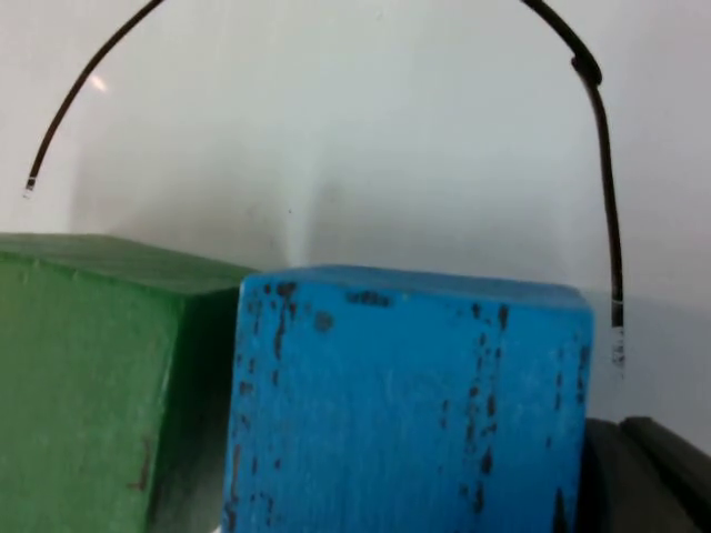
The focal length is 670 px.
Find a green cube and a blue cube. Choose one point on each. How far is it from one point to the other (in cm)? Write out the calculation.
Green cube: at (117, 328), depth ≈ 10.2 cm
Blue cube: at (411, 402), depth ≈ 9.1 cm
Gap in the image plane ≈ 4.4 cm
Depth gap = 10.2 - 9.1 = 1.1 cm
Total distance = √(gap in the image plane² + depth gap²) = √(4.4² + 1.1²) = 4.5 cm
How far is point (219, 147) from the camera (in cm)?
15.2
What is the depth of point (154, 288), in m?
0.10
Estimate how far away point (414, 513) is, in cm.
9.1
